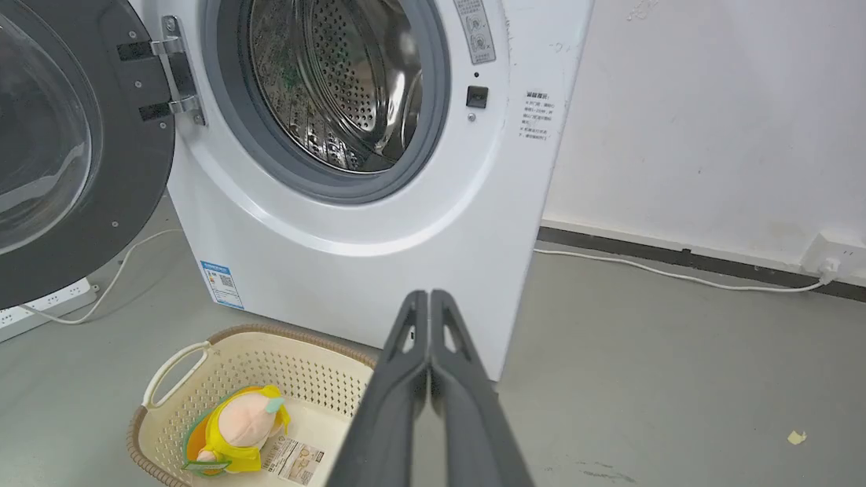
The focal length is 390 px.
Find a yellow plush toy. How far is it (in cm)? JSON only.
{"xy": [227, 438], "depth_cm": 47.6}
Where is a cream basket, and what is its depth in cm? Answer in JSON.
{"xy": [317, 370], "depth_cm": 60.7}
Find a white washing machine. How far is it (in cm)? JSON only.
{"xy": [343, 124], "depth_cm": 82.1}
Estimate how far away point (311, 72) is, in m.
0.70
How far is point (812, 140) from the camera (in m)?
0.75
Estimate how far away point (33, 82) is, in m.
0.39
